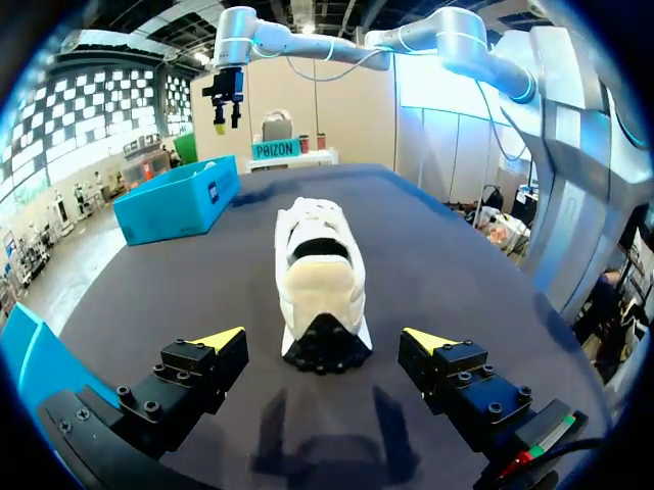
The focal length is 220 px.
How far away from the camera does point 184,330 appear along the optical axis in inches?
9.07

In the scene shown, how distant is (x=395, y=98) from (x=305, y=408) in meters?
2.360

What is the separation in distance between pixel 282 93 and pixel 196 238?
216.9 cm

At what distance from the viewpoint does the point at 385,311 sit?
10.06 inches

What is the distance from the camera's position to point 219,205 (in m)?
0.548

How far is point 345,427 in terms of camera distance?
14.1cm

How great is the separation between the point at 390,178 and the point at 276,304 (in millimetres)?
714

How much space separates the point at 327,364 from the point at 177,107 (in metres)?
6.786

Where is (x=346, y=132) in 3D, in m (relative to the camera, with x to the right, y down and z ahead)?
(0.222, -1.202, 1.963)

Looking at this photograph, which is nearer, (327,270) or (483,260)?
(327,270)

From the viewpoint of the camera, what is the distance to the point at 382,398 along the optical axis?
16.2cm

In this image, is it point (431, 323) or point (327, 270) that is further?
point (431, 323)

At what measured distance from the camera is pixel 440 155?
2043mm

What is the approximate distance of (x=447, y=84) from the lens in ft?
4.005

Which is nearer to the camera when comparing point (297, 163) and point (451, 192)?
point (297, 163)

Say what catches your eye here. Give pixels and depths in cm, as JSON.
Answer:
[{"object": "shoe", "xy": [320, 270], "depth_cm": 14.7}]

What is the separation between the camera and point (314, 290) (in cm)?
15.0

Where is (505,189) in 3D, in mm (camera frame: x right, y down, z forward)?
(2334, -787, 1991)
